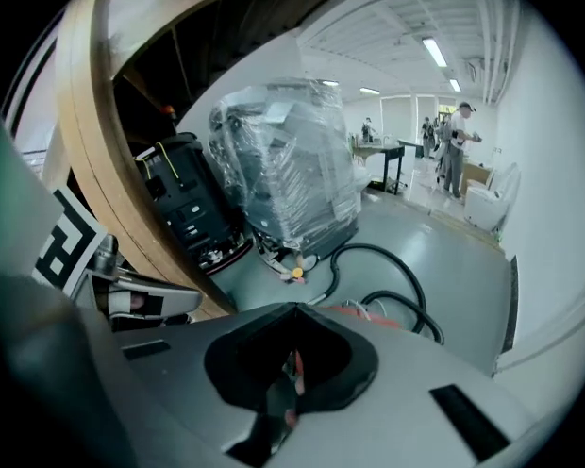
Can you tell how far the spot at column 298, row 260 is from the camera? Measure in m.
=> The spot at column 298, row 260 sits about 0.902 meters away.
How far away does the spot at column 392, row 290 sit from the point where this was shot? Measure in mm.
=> The camera is 690 millimeters from the spot at column 392, row 290.
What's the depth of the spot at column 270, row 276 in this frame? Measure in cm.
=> Its depth is about 95.6 centimeters.
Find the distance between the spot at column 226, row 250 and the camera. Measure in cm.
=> Close to 111.7 centimeters.
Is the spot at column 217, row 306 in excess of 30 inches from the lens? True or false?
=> False.
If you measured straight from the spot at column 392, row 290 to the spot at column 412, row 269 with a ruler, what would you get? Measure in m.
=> About 0.219 meters.
